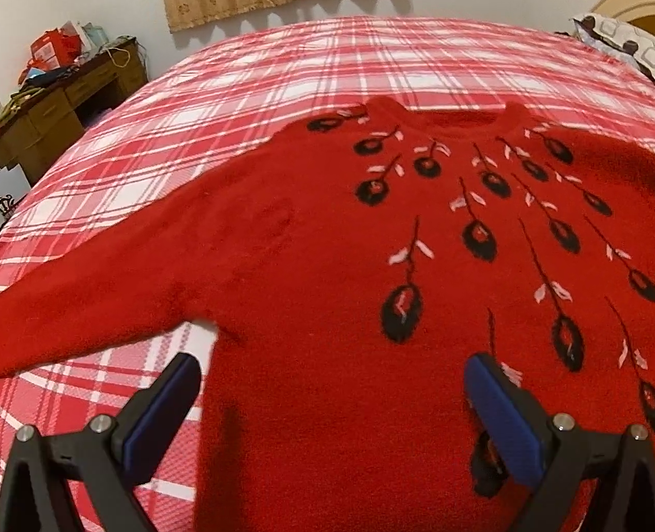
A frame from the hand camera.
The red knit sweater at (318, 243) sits 6.9 in from the camera.
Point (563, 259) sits 5.7 in from the camera.
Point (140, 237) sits 8.4 in from the camera.
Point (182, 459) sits 4.5 in from the camera.
